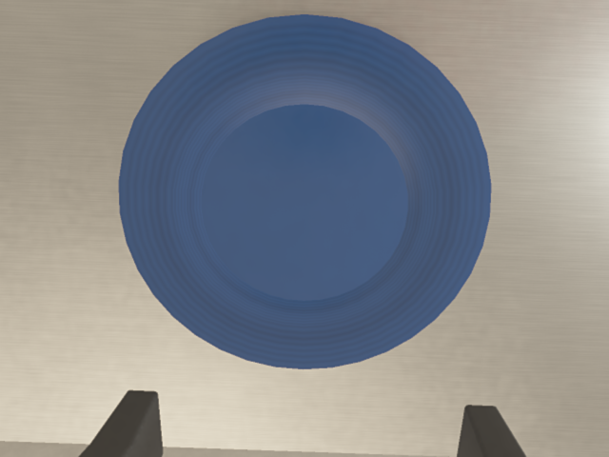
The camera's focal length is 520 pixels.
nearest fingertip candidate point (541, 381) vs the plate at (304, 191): The plate
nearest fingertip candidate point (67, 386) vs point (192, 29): Point (192, 29)
